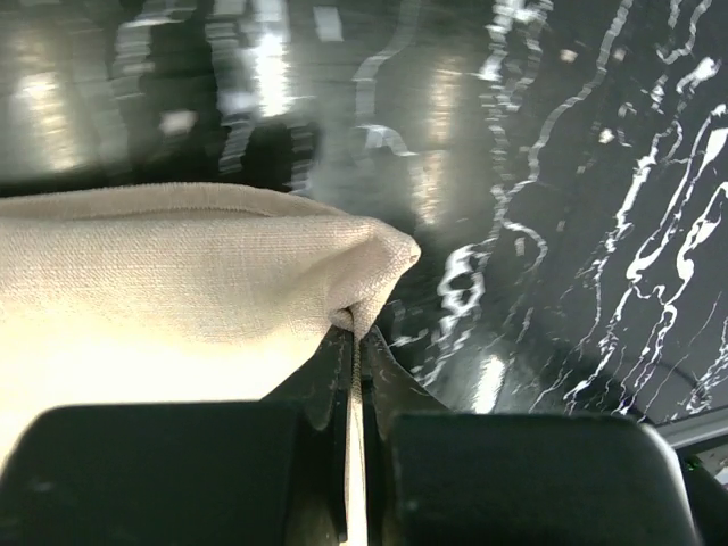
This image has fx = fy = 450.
Prompt: Quick one: depth of the spot at pixel (225,238)?
Response: 14 cm

Prompt: Which one is more distant from the lens: the spot at pixel (258,19) or the spot at pixel (418,175)?
Response: the spot at pixel (418,175)

Prompt: i need the depth for the spot at pixel (648,102)
Response: 21 cm

Prompt: Looking at this photo, what's the depth of the spot at pixel (363,197)?
Response: 18 cm

Prompt: Camera-to-spot at pixel (671,254) range?
Response: 28 cm

Prompt: What's the range from the camera to the spot at pixel (579,379)?
Response: 31 cm

Prompt: If I drew a straight line from the spot at pixel (671,254) to the spot at pixel (363,197), how long would it be?
Response: 21 cm

Prompt: The spot at pixel (418,175) to the spot at pixel (579,379), how far?
Response: 22 cm

